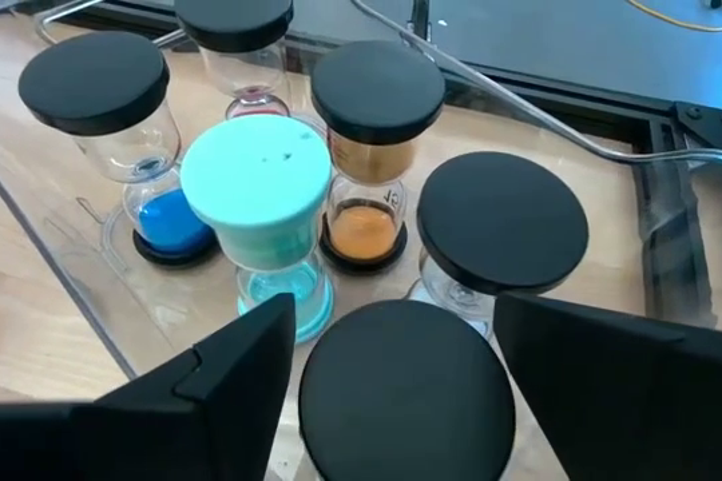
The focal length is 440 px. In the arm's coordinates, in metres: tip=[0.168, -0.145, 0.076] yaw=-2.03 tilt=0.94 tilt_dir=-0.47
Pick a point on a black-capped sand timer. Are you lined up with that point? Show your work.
Black-capped sand timer: at (502, 218)
Where the gripper would land if it went straight down: (380, 403)
Gap right in the picture ≈ 0.028 m
Gap up in the picture ≈ 0.025 m
Picture right, in the arm's axes = (cos(yaw), sin(yaw)) = (cos(-2.03), sin(-2.03)) = (-0.443, -0.896)
Picture up, in the arm's axes = (-sin(yaw), cos(yaw)) = (0.896, -0.443)
Move = gap right · picture right + gap up · picture up = 0.028 · (-0.443, -0.896) + 0.025 · (0.896, -0.443) = (0.010, -0.036) m
New position = tip + move = (0.168, -0.145) + (0.010, -0.036) = (0.178, -0.181) m
Distance to move = √(0.010² + (-0.036)²) = 0.037 m
Lined up (within 0.02 m)? 0.037 ≥ 0.02, so no
